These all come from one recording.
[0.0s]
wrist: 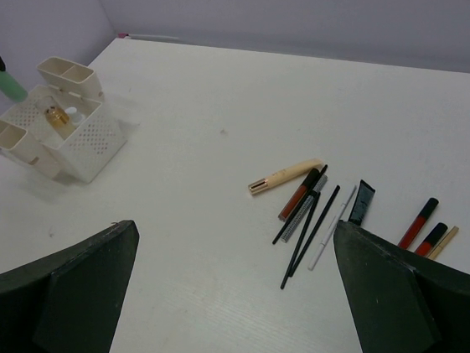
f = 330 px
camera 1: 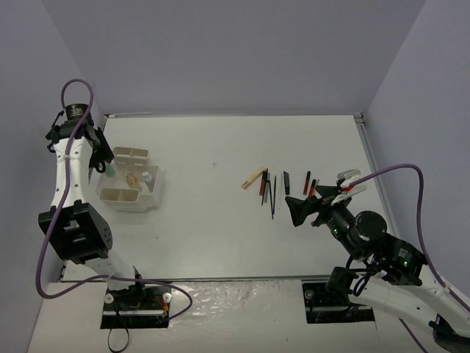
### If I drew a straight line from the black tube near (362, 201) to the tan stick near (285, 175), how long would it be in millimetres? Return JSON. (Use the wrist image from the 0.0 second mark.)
{"answer_mm": 122}

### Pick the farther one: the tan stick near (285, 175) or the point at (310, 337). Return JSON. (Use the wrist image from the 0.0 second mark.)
{"answer": "tan stick near (285, 175)"}

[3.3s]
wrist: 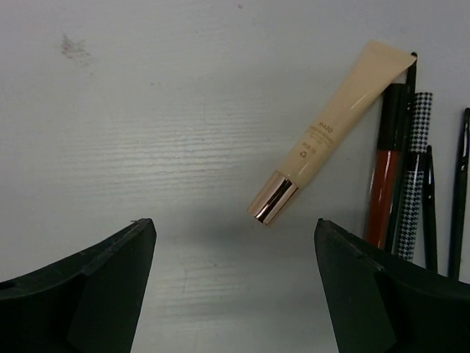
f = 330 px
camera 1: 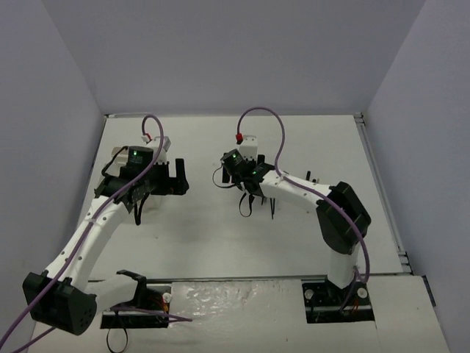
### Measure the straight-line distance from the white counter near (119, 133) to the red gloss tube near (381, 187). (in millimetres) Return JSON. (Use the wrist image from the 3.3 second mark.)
{"answer_mm": 158}

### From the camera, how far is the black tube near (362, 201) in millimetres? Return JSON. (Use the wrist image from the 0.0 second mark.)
{"answer_mm": 473}

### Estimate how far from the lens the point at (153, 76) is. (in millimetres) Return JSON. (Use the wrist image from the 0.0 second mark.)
{"answer_mm": 789}

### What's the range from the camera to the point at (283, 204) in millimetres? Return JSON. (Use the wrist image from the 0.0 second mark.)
{"answer_mm": 510}

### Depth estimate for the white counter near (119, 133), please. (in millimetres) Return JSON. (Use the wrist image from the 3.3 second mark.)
{"answer_mm": 202}

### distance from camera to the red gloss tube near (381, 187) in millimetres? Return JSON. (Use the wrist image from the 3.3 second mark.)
{"answer_mm": 188}

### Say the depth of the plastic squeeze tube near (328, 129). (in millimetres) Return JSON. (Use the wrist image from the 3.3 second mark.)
{"answer_mm": 184}

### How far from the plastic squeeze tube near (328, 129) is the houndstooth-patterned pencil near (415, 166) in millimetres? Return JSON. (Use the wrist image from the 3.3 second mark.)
{"answer_mm": 56}

